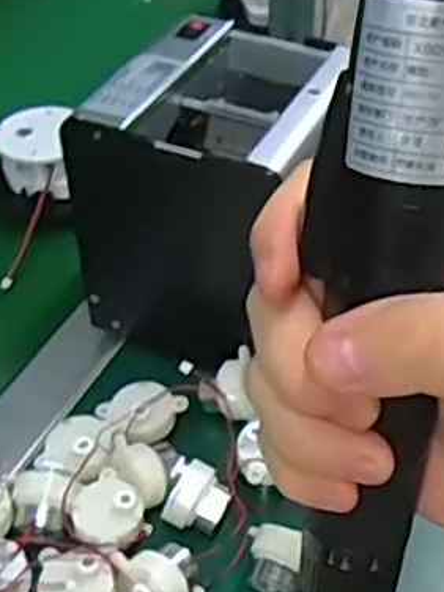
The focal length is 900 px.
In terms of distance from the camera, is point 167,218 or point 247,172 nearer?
point 247,172

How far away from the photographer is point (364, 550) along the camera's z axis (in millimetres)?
273

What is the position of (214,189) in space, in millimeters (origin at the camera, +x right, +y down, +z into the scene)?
(-3, -49, 424)

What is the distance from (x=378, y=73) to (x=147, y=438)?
0.929 ft

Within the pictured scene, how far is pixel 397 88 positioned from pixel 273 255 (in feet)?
0.181

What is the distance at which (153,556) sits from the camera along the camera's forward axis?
0.391 m

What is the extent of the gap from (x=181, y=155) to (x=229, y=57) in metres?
0.114

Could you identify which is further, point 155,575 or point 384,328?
point 155,575

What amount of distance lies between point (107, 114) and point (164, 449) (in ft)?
0.531

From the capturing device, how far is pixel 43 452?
1.448 ft

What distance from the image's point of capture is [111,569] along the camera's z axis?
1.287ft

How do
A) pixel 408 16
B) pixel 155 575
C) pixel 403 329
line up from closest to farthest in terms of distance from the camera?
pixel 408 16, pixel 403 329, pixel 155 575

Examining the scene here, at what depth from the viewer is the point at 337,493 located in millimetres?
255

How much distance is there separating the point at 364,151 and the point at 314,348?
5.0cm

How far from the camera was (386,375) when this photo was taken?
22.0cm

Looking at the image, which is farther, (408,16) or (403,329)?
(403,329)

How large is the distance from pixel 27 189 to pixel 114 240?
149 mm

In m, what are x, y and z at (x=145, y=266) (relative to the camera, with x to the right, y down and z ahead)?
(-0.040, -0.015, 0.482)

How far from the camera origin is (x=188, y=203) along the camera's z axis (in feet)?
1.436

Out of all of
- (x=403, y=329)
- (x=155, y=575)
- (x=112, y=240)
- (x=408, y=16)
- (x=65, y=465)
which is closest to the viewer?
(x=408, y=16)

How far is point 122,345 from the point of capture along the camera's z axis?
521mm

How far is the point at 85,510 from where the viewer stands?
1.372 feet

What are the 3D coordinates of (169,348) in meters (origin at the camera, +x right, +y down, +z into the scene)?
(-0.030, 0.030, 0.519)
